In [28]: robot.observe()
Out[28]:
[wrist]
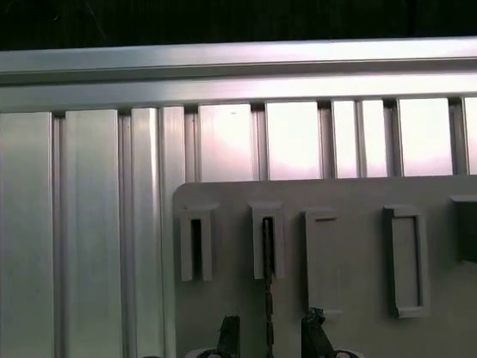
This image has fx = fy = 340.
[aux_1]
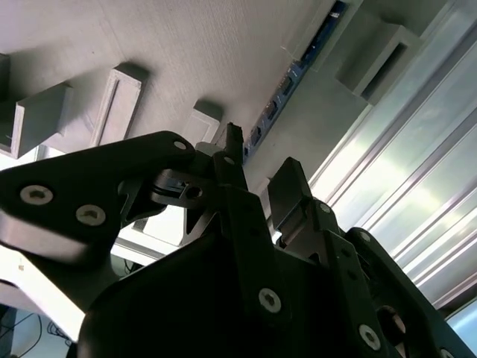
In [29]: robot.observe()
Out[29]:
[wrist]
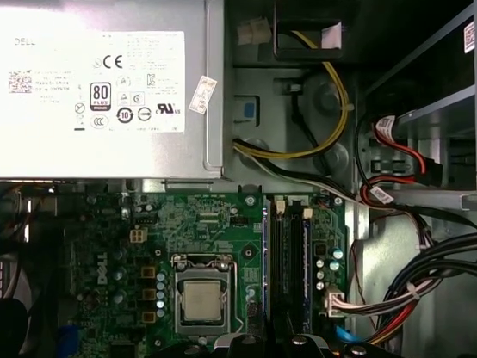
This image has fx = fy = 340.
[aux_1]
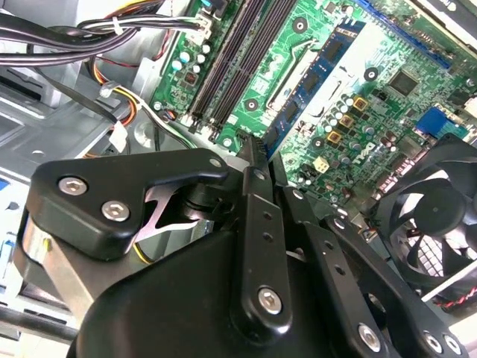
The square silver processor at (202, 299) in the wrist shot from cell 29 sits 275 mm from the camera.
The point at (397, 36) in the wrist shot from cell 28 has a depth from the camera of 1024 mm.
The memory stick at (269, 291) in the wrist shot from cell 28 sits 172 mm from the camera.
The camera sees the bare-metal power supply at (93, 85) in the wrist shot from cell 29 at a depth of 144 mm.
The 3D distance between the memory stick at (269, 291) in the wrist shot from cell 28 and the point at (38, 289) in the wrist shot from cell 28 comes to 133 mm.
